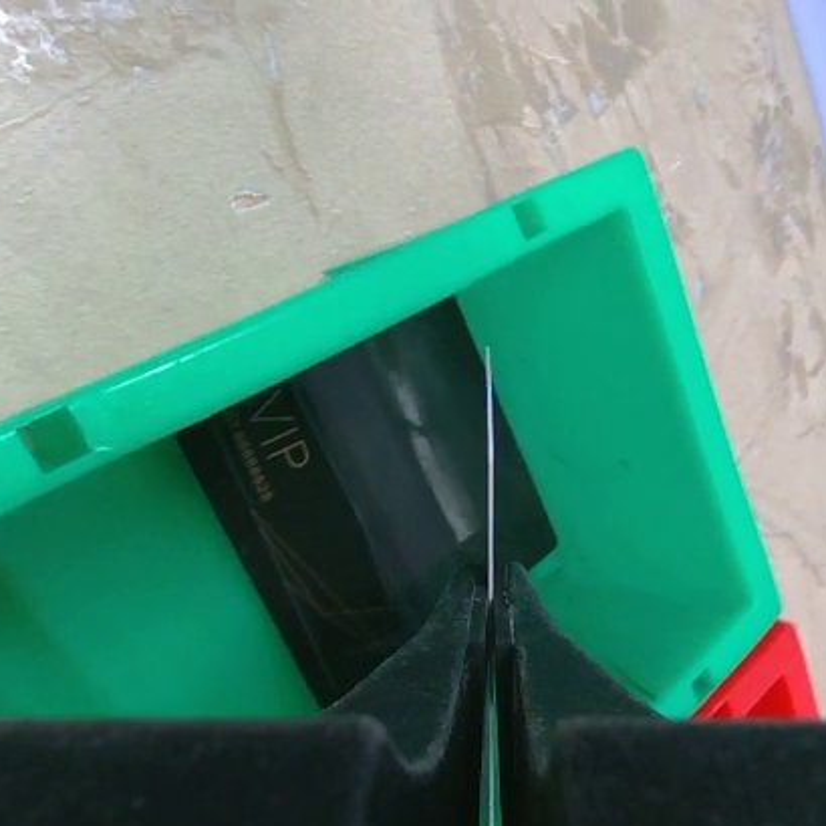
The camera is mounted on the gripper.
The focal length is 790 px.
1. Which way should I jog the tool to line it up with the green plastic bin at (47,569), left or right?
Left.
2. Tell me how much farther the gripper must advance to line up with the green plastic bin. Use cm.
About 1.1 centimeters.
